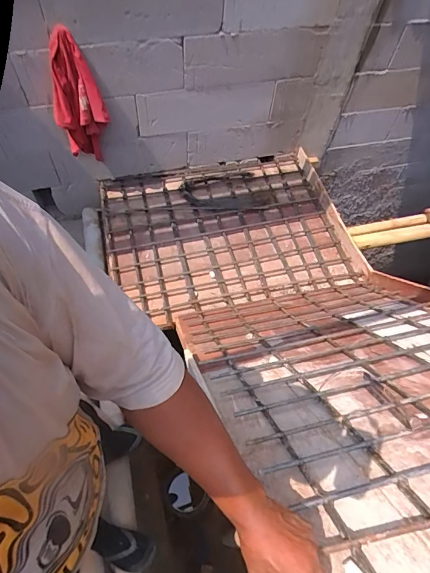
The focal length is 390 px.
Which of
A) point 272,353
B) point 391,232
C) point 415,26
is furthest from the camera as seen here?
point 391,232

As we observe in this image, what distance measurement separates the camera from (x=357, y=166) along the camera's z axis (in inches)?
99.27

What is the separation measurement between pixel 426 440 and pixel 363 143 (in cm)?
206.8

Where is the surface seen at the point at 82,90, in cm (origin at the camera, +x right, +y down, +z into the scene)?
(-51.7, -76.2, 150.3)

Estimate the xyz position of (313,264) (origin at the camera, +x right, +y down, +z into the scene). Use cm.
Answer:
(45.3, -10.2, 177.7)

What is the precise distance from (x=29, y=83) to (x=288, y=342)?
4.536 ft

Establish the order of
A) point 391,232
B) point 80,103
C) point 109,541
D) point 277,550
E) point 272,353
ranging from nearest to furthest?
1. point 277,550
2. point 272,353
3. point 109,541
4. point 80,103
5. point 391,232

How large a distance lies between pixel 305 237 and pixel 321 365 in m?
0.981

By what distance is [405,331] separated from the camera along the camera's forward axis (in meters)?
1.139

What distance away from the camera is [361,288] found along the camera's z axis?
1612 millimetres

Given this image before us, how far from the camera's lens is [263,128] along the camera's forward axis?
207.1 centimetres

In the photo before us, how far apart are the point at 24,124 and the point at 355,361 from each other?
1569mm

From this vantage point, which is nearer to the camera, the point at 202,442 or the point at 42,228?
the point at 42,228

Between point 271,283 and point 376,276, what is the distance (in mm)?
436

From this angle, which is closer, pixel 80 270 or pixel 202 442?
pixel 80 270

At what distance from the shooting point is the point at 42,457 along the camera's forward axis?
0.277 m

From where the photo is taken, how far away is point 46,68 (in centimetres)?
144.2

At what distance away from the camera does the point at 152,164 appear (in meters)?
1.977

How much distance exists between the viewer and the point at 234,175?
213.3 cm

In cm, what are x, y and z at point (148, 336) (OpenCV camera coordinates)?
(-6.5, 4.9, 37.6)

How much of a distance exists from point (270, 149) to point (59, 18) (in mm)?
1213

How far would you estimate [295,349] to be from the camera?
1.127 m

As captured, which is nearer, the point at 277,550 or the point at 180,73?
the point at 277,550
